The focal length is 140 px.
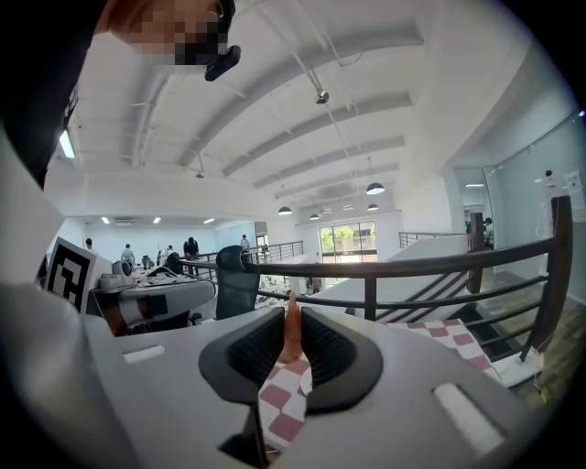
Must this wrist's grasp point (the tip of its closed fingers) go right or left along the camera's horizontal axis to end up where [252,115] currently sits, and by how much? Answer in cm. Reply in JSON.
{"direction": "left", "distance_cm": 79.0}

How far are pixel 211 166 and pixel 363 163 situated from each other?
464.3cm

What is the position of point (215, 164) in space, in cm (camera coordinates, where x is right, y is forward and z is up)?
(-226.6, 343.6, 212.1)

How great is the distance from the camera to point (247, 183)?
4802mm

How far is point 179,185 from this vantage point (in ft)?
9.919

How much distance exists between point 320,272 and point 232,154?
12.741 ft

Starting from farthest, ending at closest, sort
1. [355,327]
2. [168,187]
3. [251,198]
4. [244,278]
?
1. [251,198]
2. [168,187]
3. [244,278]
4. [355,327]

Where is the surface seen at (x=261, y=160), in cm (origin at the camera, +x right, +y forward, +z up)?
(-94.3, 368.2, 223.7)

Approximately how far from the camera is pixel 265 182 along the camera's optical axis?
4.905 meters

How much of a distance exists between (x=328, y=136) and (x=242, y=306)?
3.793 m

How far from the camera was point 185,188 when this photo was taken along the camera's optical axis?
3168 mm

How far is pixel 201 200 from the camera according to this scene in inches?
140.29

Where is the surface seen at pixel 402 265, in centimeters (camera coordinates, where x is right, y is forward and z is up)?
(49.1, 52.6, -12.5)

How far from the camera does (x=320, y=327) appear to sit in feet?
0.254

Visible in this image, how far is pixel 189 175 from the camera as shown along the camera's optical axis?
323.6 cm

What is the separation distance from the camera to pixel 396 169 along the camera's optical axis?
369.7 centimetres

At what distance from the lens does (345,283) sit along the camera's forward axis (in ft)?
6.641

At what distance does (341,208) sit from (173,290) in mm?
6049

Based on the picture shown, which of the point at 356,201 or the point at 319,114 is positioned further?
the point at 356,201

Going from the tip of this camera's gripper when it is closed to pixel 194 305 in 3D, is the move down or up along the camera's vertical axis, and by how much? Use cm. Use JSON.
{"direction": "down", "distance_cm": 2.1}

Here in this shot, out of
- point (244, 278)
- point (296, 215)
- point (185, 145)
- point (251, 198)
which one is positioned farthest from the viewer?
point (296, 215)

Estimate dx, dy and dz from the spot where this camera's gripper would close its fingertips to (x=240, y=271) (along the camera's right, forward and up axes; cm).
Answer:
(-32.9, 72.1, -16.3)

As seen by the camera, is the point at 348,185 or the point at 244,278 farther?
the point at 348,185

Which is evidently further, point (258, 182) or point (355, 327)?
point (258, 182)

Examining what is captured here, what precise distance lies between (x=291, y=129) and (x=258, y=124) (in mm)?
787

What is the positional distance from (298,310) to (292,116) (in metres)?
3.393

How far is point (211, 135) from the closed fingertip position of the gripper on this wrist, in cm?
341.4
